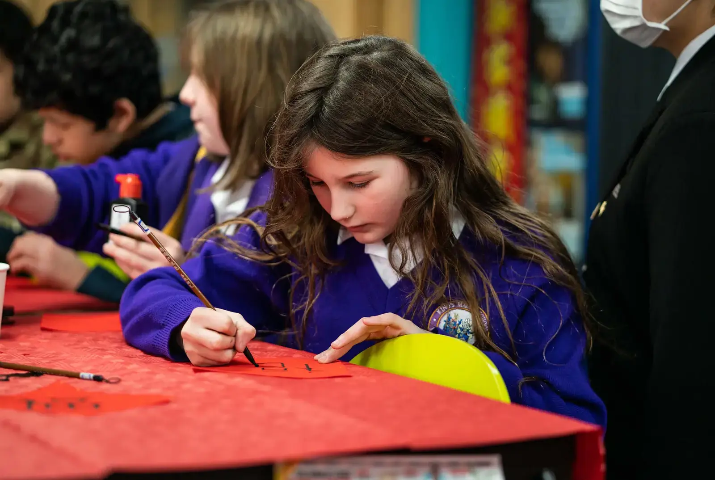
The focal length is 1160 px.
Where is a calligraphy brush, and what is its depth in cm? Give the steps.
Location: (174, 265)
Endpoints: (123, 205), (257, 365)
Size in the image = sqrt((257 - 123)**2 + (365 - 205)**2) = 209 px
True size ~ 22.3 cm
Distance = focal length * true size / size in the image = 1160 * 22.3 / 209 = 123.8 cm
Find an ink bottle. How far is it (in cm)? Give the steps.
Location: (127, 200)
Endpoints: (119, 227), (133, 173)
Size in the image = sqrt((133 - 119)**2 + (227 - 173)**2) = 56 px
True size ~ 7.6 cm
Distance = focal length * true size / size in the image = 1160 * 7.6 / 56 = 157.4 cm
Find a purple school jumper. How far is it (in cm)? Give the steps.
Location: (373, 297)
Endpoints: (130, 283), (584, 340)
Size in the image = sqrt((584 - 130)**2 + (340 - 283)**2) = 458 px
True size ~ 51.7 cm
Distance = focal length * true size / size in the image = 1160 * 51.7 / 458 = 130.9 cm
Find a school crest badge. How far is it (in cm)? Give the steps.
Location: (456, 320)
Endpoints: (432, 315), (486, 327)
Size in the image = sqrt((486 - 432)**2 + (327 - 315)**2) = 55 px
True size ~ 6.3 cm
Distance = focal length * true size / size in the image = 1160 * 6.3 / 55 = 132.9 cm
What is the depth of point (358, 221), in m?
1.269
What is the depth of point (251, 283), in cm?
140.1
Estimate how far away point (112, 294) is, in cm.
163.5
